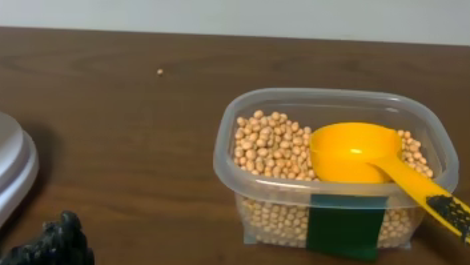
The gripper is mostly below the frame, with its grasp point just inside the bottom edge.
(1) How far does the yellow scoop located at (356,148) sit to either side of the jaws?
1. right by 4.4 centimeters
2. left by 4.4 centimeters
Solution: 1
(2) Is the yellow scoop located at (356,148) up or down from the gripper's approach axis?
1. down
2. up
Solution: 1
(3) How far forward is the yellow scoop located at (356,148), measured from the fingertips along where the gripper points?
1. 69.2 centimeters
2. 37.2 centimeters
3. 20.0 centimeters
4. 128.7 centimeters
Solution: 3
